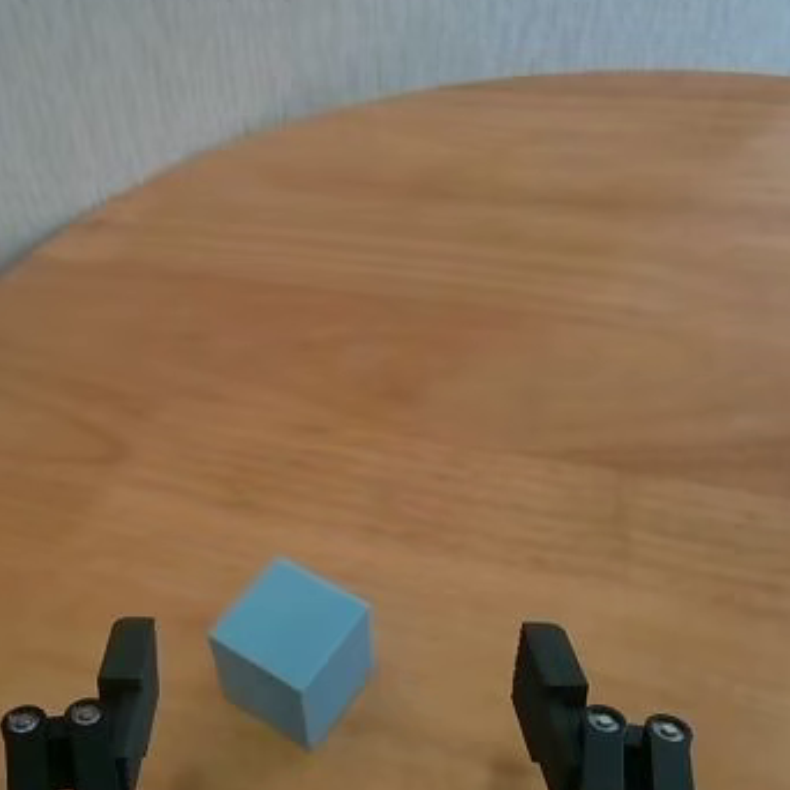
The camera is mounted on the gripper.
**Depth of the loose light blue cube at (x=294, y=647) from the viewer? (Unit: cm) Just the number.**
22.3

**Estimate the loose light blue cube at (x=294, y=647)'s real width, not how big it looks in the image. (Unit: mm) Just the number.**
42

